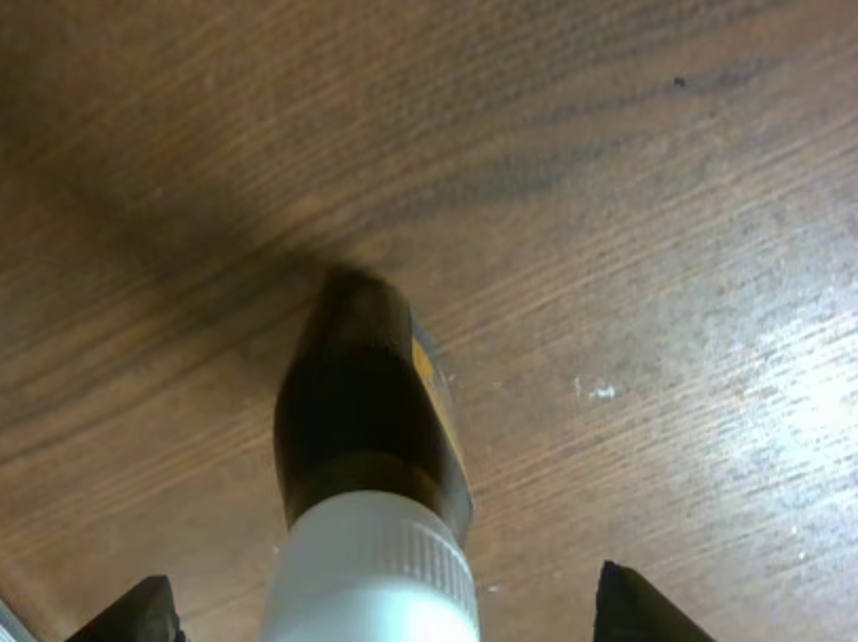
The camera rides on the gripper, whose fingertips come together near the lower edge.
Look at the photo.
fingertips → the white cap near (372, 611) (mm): 10
